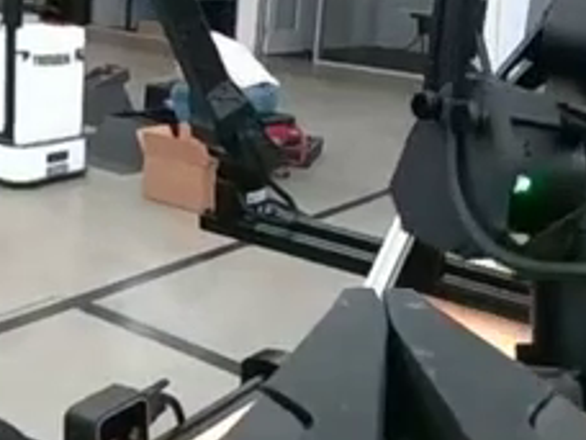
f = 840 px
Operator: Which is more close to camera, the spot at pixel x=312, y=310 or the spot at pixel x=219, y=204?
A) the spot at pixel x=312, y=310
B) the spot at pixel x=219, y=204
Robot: B)
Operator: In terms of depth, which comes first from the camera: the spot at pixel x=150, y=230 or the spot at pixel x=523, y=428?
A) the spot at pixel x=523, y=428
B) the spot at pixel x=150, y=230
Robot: A)
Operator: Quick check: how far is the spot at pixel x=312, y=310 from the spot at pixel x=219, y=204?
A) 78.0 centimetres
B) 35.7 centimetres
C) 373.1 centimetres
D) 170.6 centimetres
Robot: D)
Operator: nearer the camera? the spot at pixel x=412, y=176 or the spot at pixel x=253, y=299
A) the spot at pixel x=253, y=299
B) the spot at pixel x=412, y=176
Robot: B)
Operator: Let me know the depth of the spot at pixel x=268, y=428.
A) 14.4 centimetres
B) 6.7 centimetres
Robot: B)
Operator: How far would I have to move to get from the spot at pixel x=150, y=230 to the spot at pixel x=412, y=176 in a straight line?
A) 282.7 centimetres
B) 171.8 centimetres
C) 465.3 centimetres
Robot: A)
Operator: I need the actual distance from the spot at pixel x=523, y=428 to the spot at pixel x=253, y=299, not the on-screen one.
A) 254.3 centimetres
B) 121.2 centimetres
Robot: A)
